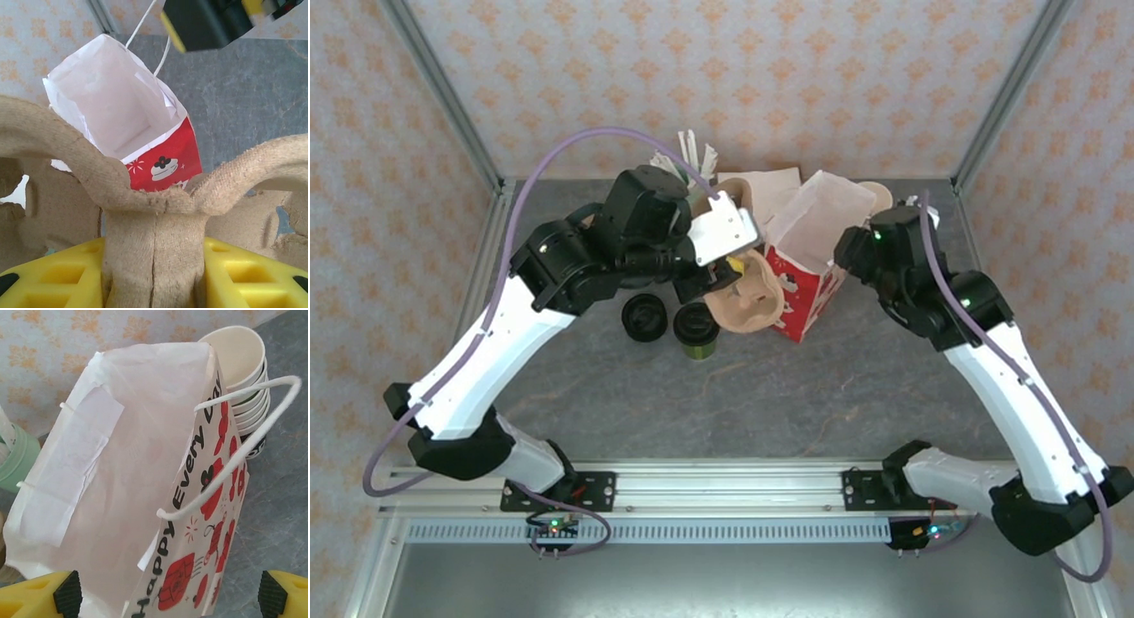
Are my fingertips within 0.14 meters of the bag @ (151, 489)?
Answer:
Nope.
